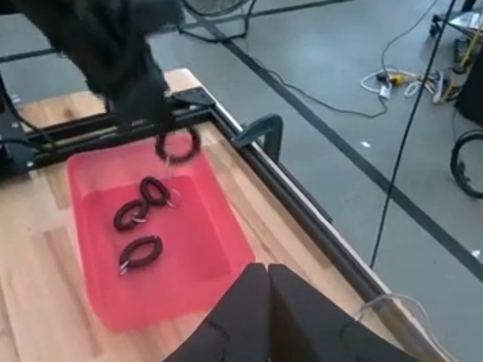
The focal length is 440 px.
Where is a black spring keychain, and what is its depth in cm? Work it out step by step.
Location: (150, 241)
Edges: (119, 261), (161, 244)
Size in the image = √((161 − 119)² + (261 − 244)²) = 45 px
True size ≈ 5.7 cm
Depth = focal length × true size / size in the image = 440 × 5.7 / 45 = 55.7 cm
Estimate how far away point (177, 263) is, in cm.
57.4
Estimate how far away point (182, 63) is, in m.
2.637
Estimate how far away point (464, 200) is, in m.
1.919
